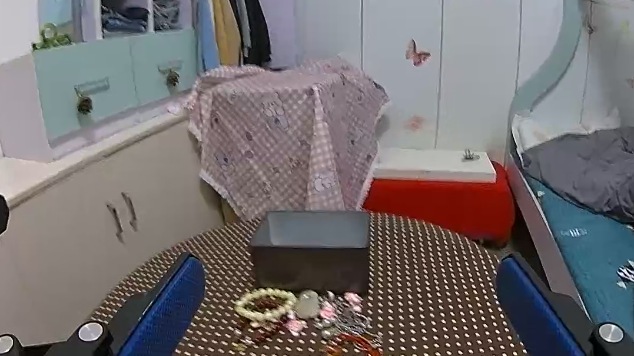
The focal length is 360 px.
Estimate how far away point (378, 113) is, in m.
1.68
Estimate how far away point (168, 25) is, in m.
1.21
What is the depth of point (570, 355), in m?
0.06
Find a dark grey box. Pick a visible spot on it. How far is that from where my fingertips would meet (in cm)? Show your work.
Where the fingertips would meet: pixel (350, 255), depth ≈ 12.9 cm
Dark grey box: pixel (318, 250), depth ≈ 40.0 cm
Ahead = object depth - fingertip depth = 40.0 - 12.9 = 27.1 cm
Right of the fingertips ≈ -3.4 cm
Down from the fingertips ≈ 7.1 cm
Total distance = sqrt(ahead^2 + right^2 + down^2) = sqrt(27.1^2 + (-3.4)^2 + 7.1^2) = 28.2 cm
